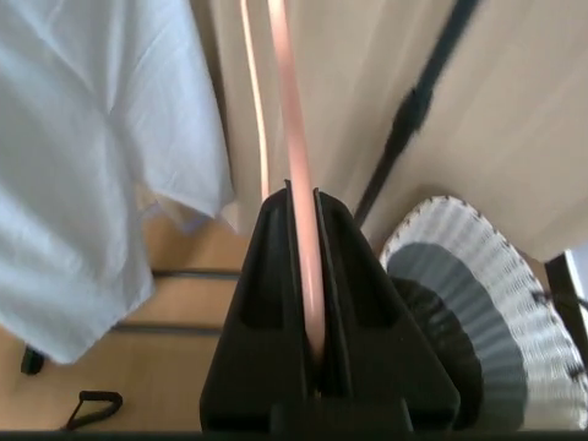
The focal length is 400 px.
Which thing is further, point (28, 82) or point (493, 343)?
point (493, 343)

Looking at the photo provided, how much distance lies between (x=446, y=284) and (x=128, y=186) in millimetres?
734

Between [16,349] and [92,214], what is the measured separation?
0.617 meters

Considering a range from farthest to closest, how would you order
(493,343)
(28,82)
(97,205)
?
(493,343) → (97,205) → (28,82)

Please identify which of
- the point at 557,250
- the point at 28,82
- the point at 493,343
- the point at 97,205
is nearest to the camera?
the point at 28,82

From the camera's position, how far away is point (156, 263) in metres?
1.092

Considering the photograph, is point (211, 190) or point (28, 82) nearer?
point (28, 82)

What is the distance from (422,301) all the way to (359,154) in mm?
403

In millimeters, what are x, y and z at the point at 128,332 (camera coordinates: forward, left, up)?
(1009, 434, -294)

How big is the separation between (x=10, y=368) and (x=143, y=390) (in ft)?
1.117

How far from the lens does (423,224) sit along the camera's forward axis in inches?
34.17

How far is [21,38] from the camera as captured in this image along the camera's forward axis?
16.08 inches

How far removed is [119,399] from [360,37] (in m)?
0.963

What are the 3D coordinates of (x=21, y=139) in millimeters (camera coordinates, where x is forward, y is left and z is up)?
(459, 330, 99)

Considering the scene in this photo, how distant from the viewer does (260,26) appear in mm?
635

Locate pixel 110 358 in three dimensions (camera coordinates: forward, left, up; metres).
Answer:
(0.979, 0.467, -0.353)

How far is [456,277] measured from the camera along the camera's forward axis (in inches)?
35.71

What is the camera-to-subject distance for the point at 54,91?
474mm

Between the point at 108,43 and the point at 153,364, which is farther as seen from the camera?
the point at 153,364

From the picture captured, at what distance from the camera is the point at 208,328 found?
1041 millimetres

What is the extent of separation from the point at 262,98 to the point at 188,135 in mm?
174

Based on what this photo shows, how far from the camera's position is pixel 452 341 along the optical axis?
0.968 meters

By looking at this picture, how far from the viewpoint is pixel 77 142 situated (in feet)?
1.769
